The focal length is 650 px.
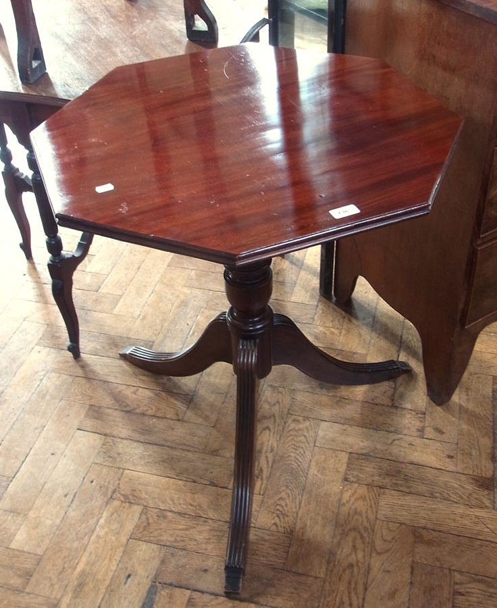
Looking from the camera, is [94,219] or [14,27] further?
[14,27]

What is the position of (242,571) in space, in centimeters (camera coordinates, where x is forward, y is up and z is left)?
(147, -61, 1)

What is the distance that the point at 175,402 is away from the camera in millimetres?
1914

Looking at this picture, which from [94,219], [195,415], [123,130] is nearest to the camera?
[94,219]

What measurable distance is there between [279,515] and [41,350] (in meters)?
0.95

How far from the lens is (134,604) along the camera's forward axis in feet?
4.77

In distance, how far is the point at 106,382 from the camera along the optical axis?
6.49ft

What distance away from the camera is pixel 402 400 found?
1.88 metres

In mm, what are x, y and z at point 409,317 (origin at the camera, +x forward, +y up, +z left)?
(1858, -40, -461)

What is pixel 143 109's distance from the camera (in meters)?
1.41

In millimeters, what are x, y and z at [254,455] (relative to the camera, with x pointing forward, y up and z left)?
(1599, -373, -14)

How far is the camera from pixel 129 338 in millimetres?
2119

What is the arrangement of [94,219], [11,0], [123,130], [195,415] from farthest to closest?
1. [195,415]
2. [11,0]
3. [123,130]
4. [94,219]

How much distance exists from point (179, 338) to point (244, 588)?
2.78ft

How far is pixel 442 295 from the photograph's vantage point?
167cm

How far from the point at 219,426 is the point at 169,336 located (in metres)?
0.41

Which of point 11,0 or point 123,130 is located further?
point 11,0

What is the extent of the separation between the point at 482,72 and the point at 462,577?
1100mm

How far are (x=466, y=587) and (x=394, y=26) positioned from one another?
1.31m

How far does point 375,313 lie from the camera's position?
85.7 inches

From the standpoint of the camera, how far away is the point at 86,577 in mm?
1505

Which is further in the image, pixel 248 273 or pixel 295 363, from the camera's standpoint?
pixel 295 363

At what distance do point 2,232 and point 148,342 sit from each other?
0.94 metres
